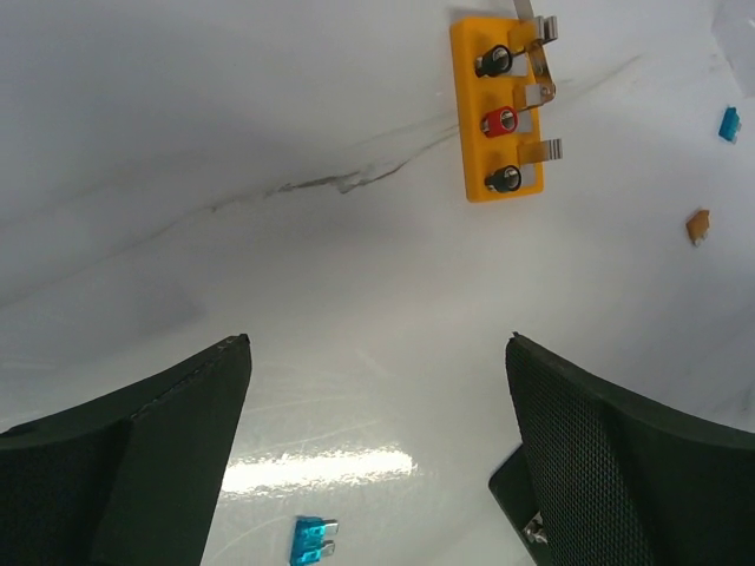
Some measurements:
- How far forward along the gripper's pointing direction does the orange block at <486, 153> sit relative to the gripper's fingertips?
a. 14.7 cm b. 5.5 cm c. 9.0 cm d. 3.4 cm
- c. 9.0 cm
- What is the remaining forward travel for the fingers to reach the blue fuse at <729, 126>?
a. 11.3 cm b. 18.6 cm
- b. 18.6 cm
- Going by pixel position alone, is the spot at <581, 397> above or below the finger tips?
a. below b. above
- a. below
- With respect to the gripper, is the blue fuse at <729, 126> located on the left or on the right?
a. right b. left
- a. right
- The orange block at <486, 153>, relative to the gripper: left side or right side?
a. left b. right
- b. right
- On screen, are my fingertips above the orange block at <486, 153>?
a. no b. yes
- a. no
